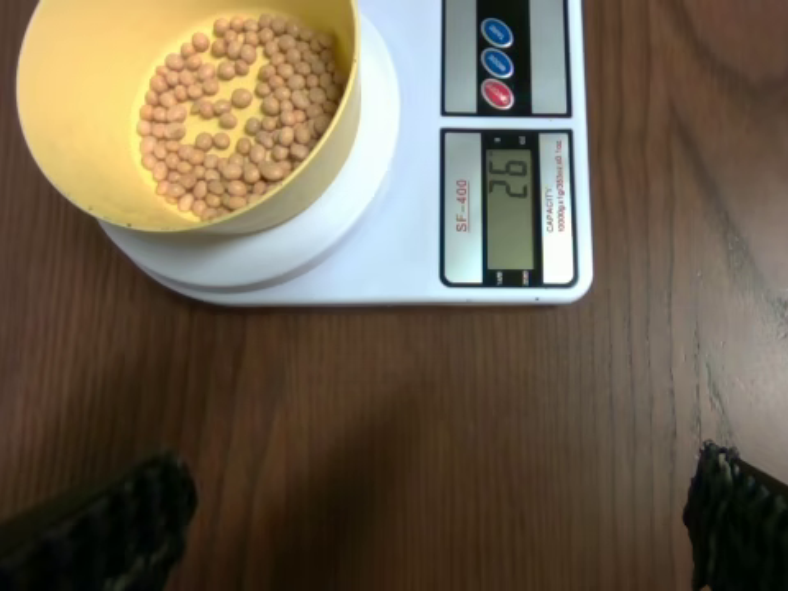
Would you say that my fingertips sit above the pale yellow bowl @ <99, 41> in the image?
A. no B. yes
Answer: A.
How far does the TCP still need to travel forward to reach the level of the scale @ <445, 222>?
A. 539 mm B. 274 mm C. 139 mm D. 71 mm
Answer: C.
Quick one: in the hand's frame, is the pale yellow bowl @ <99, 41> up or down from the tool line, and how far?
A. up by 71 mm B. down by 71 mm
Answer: A.
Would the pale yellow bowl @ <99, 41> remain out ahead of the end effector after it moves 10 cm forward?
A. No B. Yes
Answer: B.
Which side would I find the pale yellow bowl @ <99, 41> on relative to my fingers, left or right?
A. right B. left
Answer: B.
